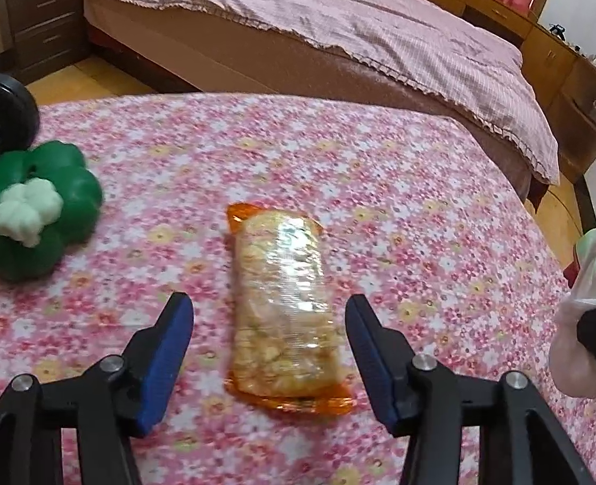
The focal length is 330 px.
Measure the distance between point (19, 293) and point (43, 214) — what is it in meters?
0.047

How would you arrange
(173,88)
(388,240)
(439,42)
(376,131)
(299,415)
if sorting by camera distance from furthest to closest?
(173,88), (439,42), (376,131), (388,240), (299,415)

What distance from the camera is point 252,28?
726 mm

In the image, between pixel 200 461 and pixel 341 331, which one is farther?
pixel 341 331

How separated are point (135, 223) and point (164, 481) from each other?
0.129 meters

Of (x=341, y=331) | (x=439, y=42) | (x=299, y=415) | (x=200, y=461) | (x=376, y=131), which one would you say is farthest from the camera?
(x=439, y=42)

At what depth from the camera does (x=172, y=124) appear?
0.214m

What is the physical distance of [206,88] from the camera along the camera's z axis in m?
0.945

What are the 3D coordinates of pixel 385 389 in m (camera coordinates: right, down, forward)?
(0.022, 0.036, 0.074)

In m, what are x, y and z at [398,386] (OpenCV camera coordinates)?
(0.025, 0.035, 0.072)

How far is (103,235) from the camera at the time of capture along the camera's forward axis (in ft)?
0.501

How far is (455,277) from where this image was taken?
19.1 centimetres

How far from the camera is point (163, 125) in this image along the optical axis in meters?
0.211

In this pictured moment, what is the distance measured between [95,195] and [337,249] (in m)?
0.137

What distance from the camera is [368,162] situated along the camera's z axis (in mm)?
238

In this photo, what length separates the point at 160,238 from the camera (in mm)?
160

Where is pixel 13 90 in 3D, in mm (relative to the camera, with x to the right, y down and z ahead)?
(-171, -88, 125)

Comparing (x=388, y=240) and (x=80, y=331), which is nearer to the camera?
(x=80, y=331)

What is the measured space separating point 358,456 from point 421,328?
75 mm

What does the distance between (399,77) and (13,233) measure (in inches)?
29.30

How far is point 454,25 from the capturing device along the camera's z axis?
3.758 ft

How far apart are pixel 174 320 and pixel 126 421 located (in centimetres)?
4.2

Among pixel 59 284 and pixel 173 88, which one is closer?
pixel 59 284
